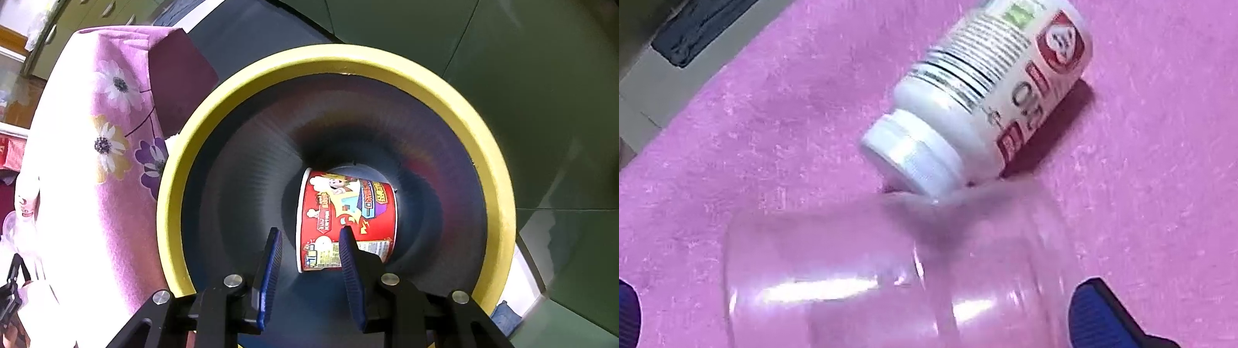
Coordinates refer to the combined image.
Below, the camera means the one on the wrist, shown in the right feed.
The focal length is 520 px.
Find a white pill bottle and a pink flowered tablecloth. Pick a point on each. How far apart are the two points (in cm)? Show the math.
White pill bottle: pixel (983, 86), depth: about 15.5 cm
Pink flowered tablecloth: pixel (1235, 95), depth: about 15.4 cm
Difference across the image: about 10.2 cm
Depth difference = 15.5 - 15.4 = 0.1 cm
Total distance = sqrt(difference across the image^2 + depth difference^2) = sqrt(10.2^2 + 0.1^2) = 10.2 cm
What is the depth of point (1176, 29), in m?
0.18
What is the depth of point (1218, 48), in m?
0.17
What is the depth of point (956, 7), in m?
0.22
